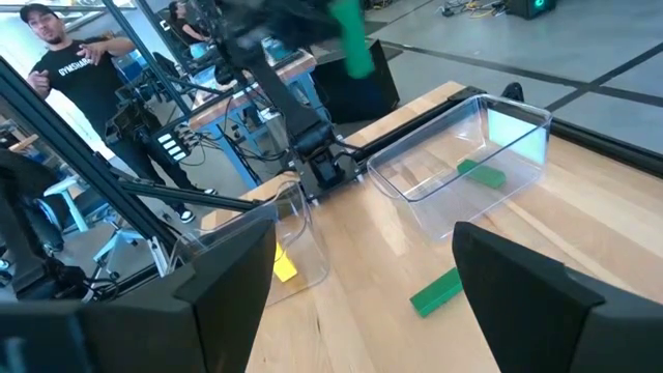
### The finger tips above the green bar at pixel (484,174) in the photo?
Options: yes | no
no

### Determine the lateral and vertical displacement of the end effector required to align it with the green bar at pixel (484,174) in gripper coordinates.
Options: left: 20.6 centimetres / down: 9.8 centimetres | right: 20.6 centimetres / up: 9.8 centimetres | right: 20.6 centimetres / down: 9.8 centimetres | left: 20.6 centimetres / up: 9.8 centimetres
right: 20.6 centimetres / down: 9.8 centimetres

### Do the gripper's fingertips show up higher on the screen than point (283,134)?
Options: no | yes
no

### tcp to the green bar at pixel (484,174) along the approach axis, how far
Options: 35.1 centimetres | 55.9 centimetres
35.1 centimetres

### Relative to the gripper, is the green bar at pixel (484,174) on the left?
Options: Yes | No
No

